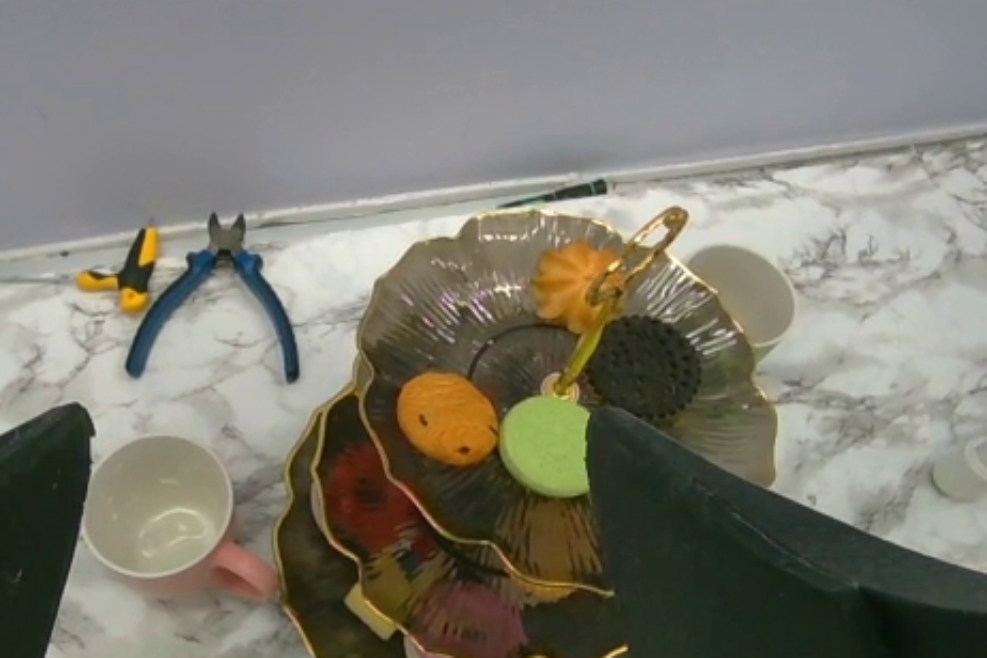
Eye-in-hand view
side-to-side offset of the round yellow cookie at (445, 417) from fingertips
right by 35 millimeters
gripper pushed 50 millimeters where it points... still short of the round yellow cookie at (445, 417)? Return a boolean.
true
